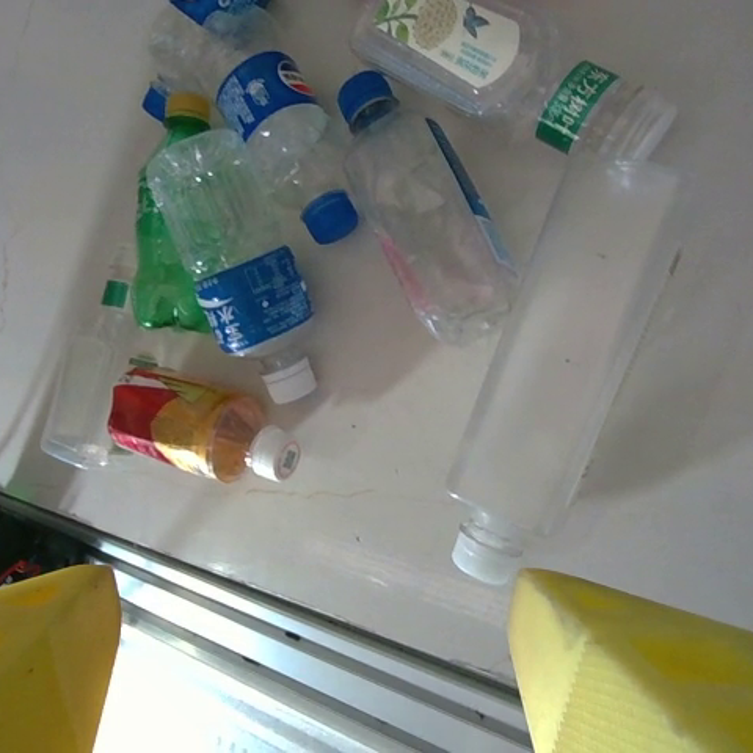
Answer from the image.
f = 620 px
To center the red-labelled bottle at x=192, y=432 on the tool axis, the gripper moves 0.07 m left and 0.13 m down.
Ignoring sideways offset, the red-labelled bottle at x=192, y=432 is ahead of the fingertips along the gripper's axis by 0.25 m.
